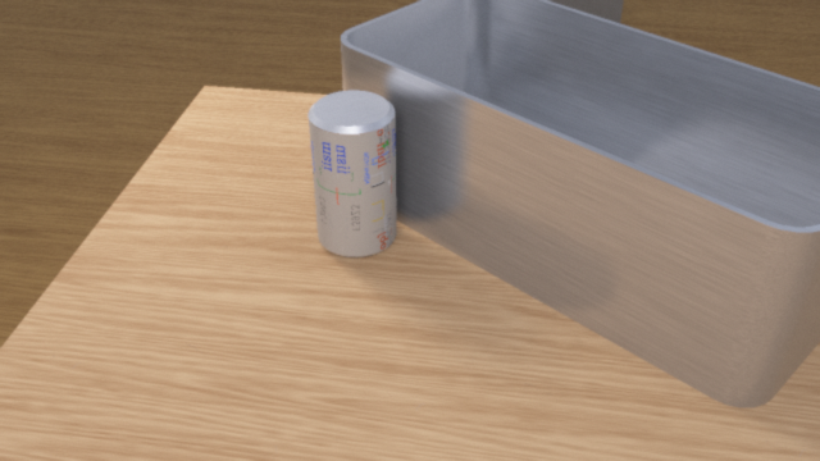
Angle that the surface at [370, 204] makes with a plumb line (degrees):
0 deg
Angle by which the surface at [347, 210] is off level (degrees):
90 deg
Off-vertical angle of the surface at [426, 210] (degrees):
0 deg
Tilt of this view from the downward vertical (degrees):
54 deg
